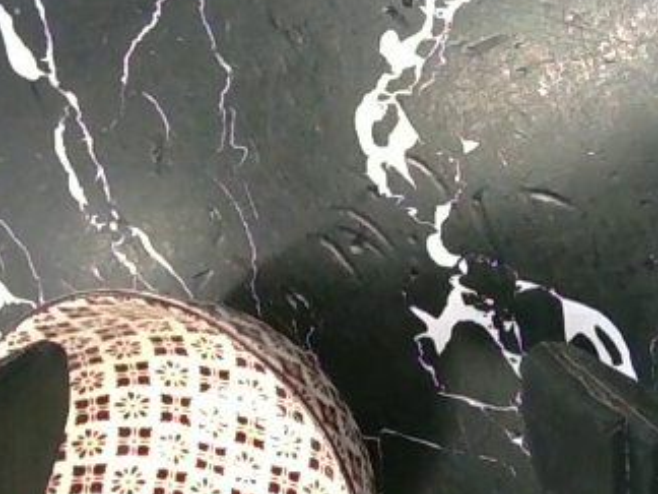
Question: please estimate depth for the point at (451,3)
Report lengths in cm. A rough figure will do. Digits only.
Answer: 20

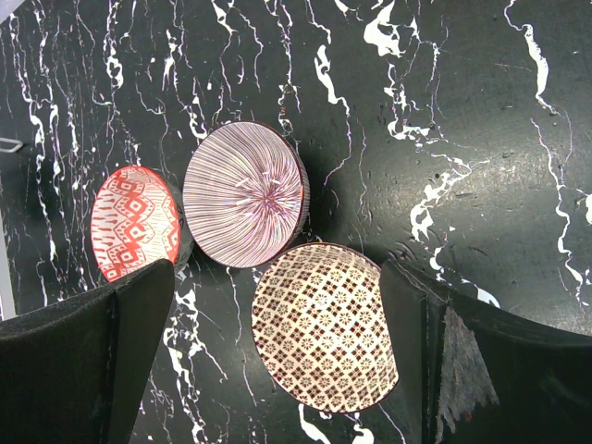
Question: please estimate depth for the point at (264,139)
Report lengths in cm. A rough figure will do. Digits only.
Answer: 29

